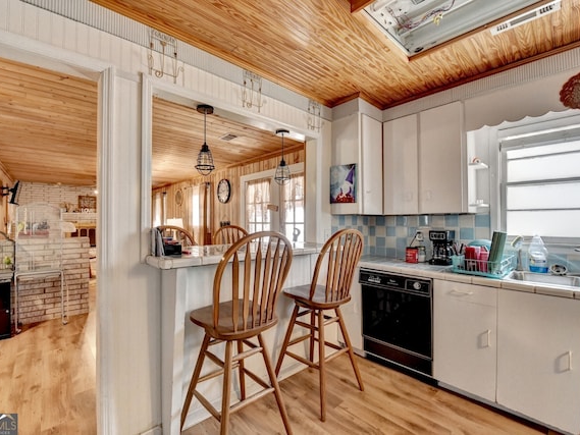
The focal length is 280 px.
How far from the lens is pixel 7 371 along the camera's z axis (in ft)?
7.16

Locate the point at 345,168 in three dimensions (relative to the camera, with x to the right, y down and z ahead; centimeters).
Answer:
(51, -46, 266)

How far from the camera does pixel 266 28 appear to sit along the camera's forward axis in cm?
165

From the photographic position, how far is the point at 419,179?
8.50 ft

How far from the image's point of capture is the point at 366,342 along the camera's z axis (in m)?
2.47

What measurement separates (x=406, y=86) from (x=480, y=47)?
0.59 m

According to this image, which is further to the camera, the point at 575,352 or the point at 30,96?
the point at 30,96

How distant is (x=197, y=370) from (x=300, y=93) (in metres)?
2.24

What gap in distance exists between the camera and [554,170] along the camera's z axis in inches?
88.2

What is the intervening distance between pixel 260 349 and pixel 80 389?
1517 millimetres

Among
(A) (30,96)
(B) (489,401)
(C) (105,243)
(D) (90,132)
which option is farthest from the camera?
(D) (90,132)

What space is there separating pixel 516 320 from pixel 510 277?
369 millimetres

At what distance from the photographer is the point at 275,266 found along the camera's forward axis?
1.41 metres

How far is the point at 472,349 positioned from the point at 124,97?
2661 mm

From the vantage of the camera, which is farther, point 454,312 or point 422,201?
point 422,201

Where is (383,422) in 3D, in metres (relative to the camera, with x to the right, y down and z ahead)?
(0.57, 1.25, 1.73)

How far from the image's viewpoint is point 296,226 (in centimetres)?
392

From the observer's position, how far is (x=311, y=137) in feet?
8.57

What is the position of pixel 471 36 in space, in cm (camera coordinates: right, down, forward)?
(112, -113, 179)

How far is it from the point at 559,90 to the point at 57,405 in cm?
391

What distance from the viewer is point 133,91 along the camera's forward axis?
1530 millimetres

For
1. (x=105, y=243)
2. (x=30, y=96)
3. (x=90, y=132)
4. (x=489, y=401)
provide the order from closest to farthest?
1. (x=105, y=243)
2. (x=489, y=401)
3. (x=30, y=96)
4. (x=90, y=132)
